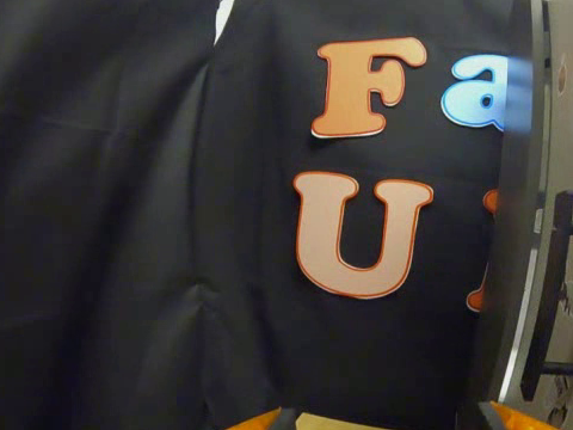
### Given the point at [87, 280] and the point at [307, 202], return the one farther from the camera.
the point at [307, 202]

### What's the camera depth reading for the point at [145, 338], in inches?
29.5 inches

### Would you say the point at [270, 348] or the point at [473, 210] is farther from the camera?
the point at [270, 348]

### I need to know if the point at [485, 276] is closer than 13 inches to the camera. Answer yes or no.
no

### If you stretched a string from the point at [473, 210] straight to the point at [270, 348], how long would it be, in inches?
24.8 inches

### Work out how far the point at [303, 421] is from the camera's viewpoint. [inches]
31.4 inches

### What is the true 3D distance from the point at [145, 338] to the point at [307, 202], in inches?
19.7 inches

